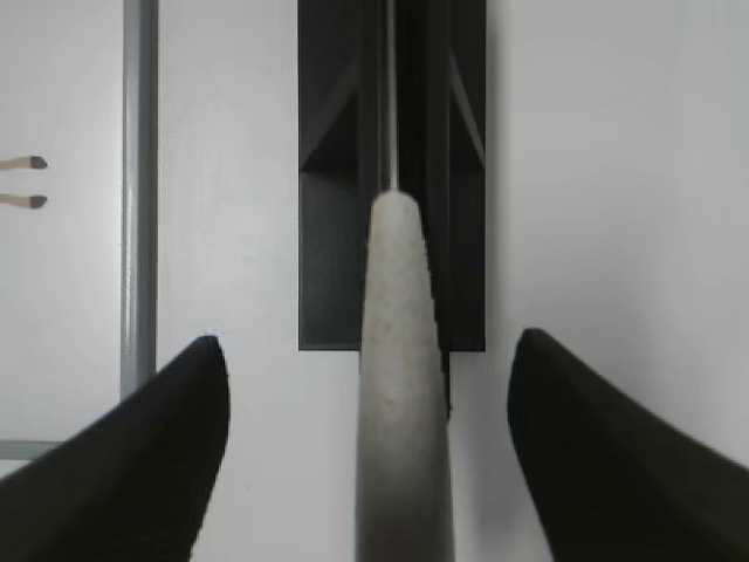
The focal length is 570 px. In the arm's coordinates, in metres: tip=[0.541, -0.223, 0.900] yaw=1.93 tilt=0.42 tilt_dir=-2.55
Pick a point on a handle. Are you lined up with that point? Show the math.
Handle: pixel (404, 410)
Spot straight below the gripper: (371, 379)
Error right in the image ≈ 0.007 m
Error up in the image ≈ -0.001 m
Image right, in the arm's axes = (cos(yaw), sin(yaw)) = (cos(1.93), sin(1.93)) = (-0.352, 0.936)
Image up, in the arm's axes = (-sin(yaw), cos(yaw)) = (-0.936, -0.352)
Move = error right × image right + error up × image up = 0.007 × (-0.352, 0.936) + (-0.001) × (-0.936, -0.352) = (-0.002, 0.007) m
New position = tip + move = (0.541, -0.223) + (-0.002, 0.007) = (0.539, -0.216) m
Distance to move = √((-0.002)² + 0.007²) = 0.007 m
Lined up (within 0.02 m)? 0.007 < 0.02, so yes
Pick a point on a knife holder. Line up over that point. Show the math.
Knife holder: pixel (334, 259)
Spot straight below the gripper: (371, 379)
Error right in the image ≈ -0.025 m
Error up in the image ≈ 0.023 m
Image right, in the arm's axes = (cos(yaw), sin(yaw)) = (cos(1.93), sin(1.93)) = (-0.352, 0.936)
Image up, in the arm's axes = (-sin(yaw), cos(yaw)) = (-0.936, -0.352)
Move = error right × image right + error up × image up = -0.025 × (-0.352, 0.936) + 0.023 × (-0.936, -0.352) = (-0.013, -0.031) m
New position = tip + move = (0.541, -0.223) + (-0.013, -0.031) = (0.528, -0.254) m
Distance to move = √((-0.013)² + (-0.031)²) = 0.034 m
Lined up to begin with (within 0.02 m)? 0.034 ≥ 0.02, so no
